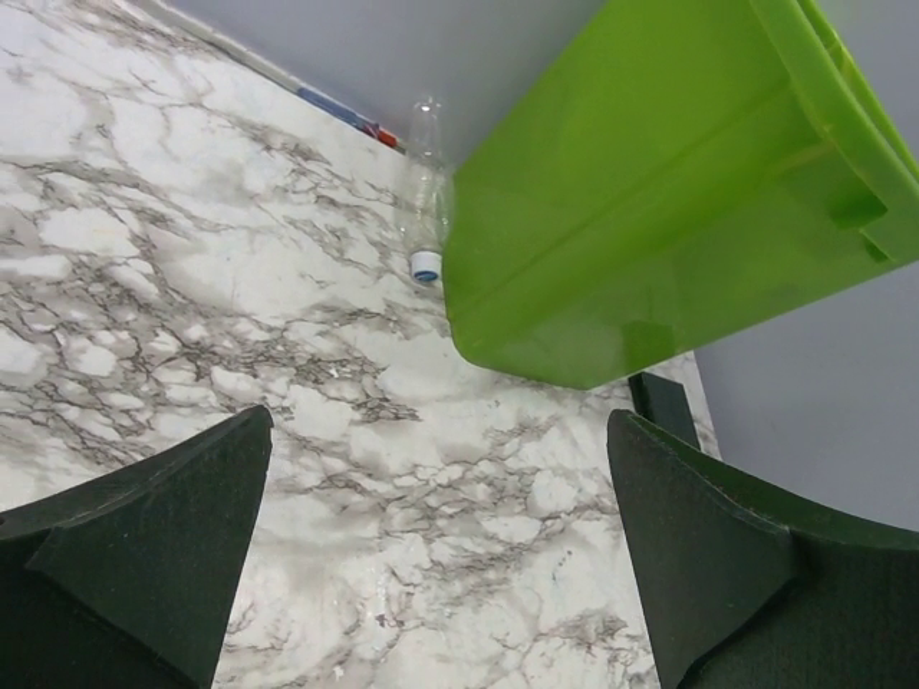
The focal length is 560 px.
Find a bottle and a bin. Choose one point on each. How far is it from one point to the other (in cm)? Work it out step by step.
Bottle: pixel (425, 185), depth ≈ 65.4 cm
Bin: pixel (704, 172), depth ≈ 37.6 cm
Gap in the image plane ≈ 21.8 cm
Depth gap = 65.4 - 37.6 = 27.8 cm
Distance = √(gap in the image plane² + depth gap²) = √(21.8² + 27.8²) = 35.3 cm
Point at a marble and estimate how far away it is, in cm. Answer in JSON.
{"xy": [203, 261], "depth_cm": 44.0}
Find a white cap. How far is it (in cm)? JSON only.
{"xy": [425, 261], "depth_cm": 56.8}
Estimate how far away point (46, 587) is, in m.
0.07
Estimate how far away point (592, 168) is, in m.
0.46
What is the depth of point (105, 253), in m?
0.39
